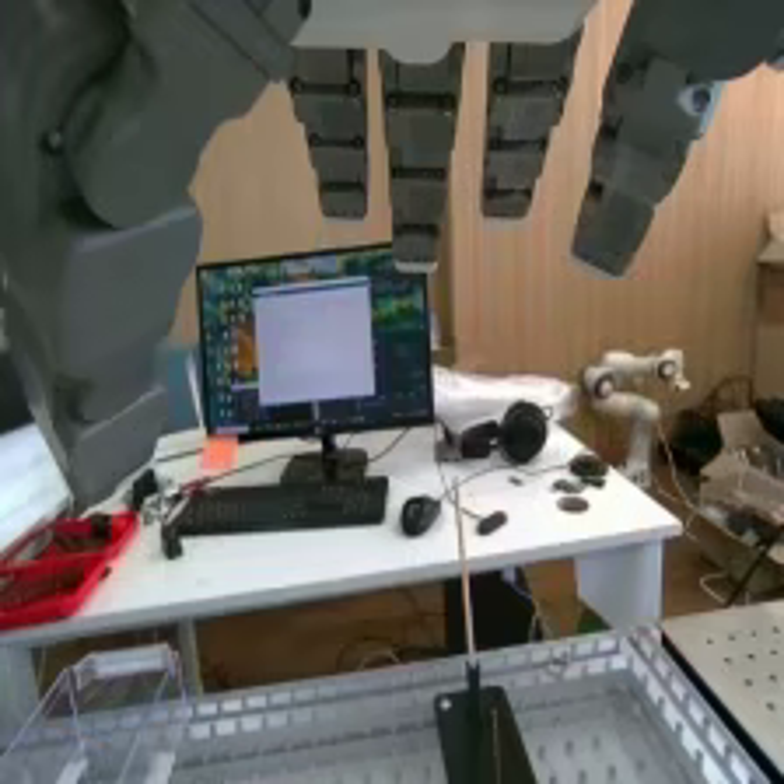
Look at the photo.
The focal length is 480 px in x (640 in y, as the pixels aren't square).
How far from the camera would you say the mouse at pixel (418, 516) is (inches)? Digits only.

34.6

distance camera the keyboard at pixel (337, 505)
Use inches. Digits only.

38.3

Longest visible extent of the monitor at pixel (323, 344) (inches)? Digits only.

20.8

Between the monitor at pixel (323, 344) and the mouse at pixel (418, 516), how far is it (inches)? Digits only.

15.8

